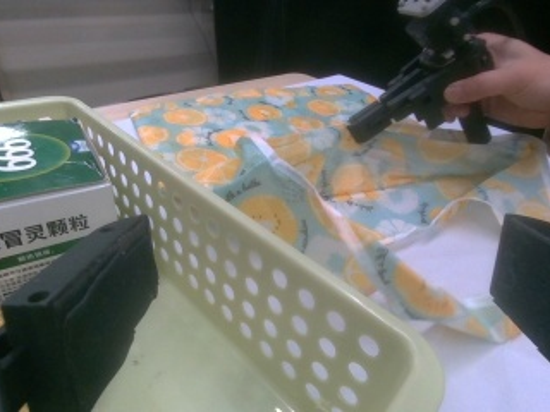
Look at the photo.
Tell me the distance from the camera to pixel (x=141, y=158).

About 21 cm.

Please report the distance between the lens and pixel (x=432, y=308).

About 22 cm.

Is pixel (x=109, y=292) nearer than 20 cm to the camera or not? (yes/no)

Yes.

How far back from the lens is pixel (x=282, y=88)?

About 58 cm.

How far away does pixel (x=458, y=42) sit from the point where this was shot?

About 31 cm.

Give me the range from the camera to pixel (x=387, y=174).

About 37 cm.

